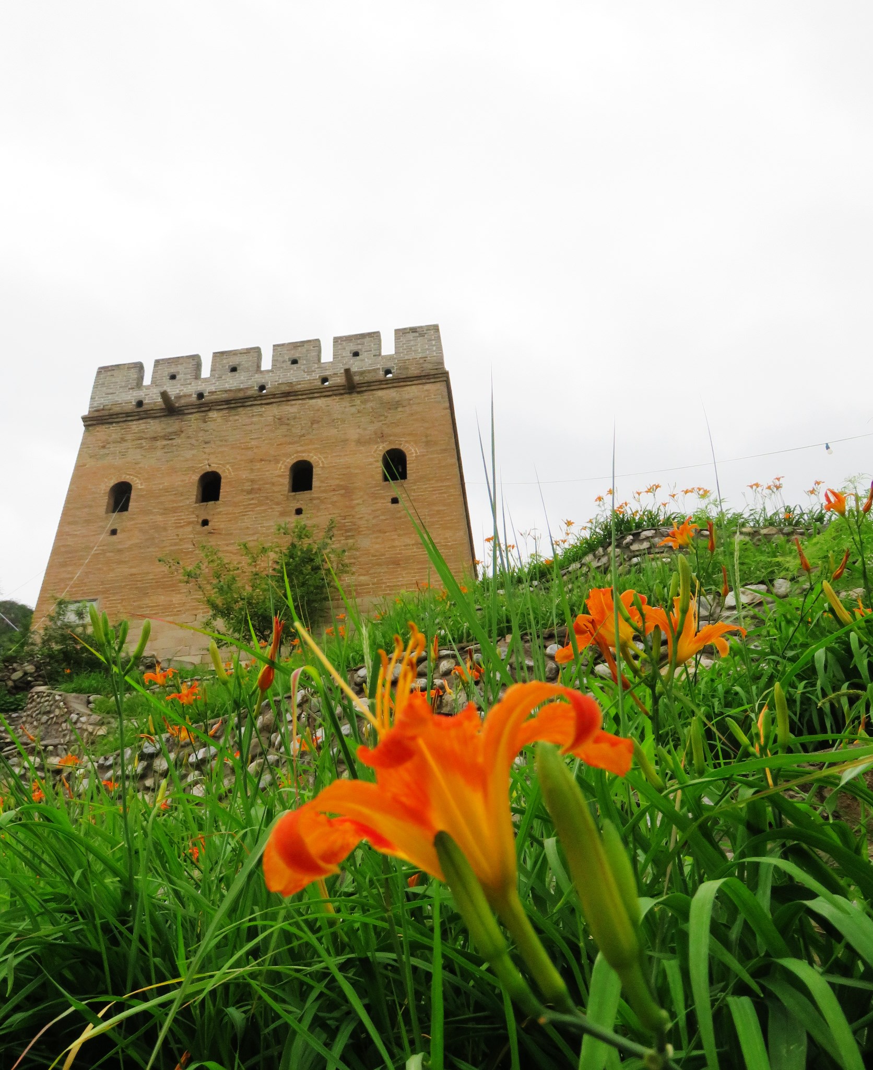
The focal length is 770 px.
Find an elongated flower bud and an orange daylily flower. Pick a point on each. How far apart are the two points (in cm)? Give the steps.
Elongated flower bud: pixel (600, 883), depth ≈ 21.7 cm
Orange daylily flower: pixel (437, 780), depth ≈ 22.4 cm
Offset in the image plane ≈ 5.3 cm
Depth offset = 22.4 - 21.7 = 0.7 cm
Distance = √(offset in the image plane² + depth offset²) = √(5.3² + 0.7²) = 5.3 cm
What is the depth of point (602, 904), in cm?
21.7
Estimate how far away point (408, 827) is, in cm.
22.6
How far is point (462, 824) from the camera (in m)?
0.224
